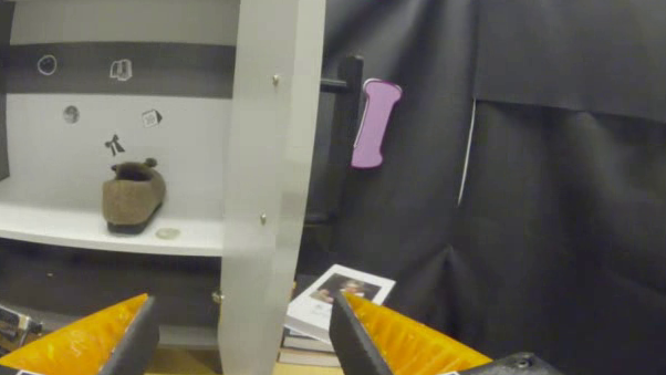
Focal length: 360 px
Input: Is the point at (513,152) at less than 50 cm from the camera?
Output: Nope.
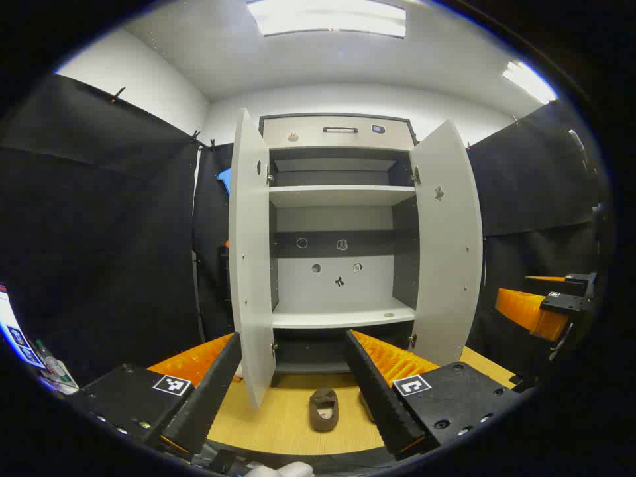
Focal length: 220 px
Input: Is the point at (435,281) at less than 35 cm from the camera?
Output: Nope.
